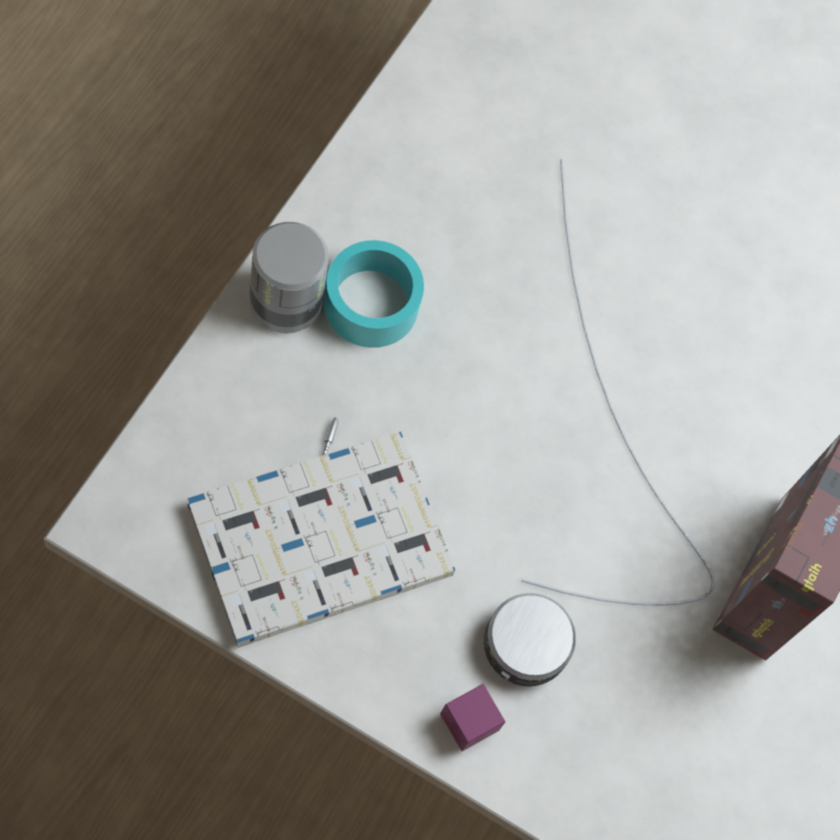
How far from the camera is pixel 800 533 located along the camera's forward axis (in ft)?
5.33

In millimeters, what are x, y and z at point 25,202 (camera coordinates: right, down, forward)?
(-577, -319, 2688)

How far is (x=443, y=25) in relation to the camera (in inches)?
79.64

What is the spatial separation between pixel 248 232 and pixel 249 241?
0.01 m

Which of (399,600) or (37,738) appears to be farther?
(37,738)

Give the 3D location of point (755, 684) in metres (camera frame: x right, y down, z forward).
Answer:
(0.326, 0.257, 1.786)

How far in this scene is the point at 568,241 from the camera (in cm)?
193.8

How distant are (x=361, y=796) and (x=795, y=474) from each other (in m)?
0.84

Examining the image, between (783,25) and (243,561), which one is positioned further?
(783,25)

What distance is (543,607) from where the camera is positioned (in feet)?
5.75

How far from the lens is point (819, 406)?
190.5 centimetres

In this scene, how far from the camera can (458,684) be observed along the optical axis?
175.1 cm

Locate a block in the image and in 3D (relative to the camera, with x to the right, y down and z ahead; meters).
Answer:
(472,717), at (0.049, 0.275, 1.698)

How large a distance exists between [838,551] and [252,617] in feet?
1.78

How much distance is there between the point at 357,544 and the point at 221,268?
3.295ft

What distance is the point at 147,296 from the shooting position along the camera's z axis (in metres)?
2.66

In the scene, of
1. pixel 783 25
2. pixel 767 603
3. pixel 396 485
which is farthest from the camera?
pixel 783 25

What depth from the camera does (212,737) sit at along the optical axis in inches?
95.75

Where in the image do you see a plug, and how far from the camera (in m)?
[331, 433], 1.821 m
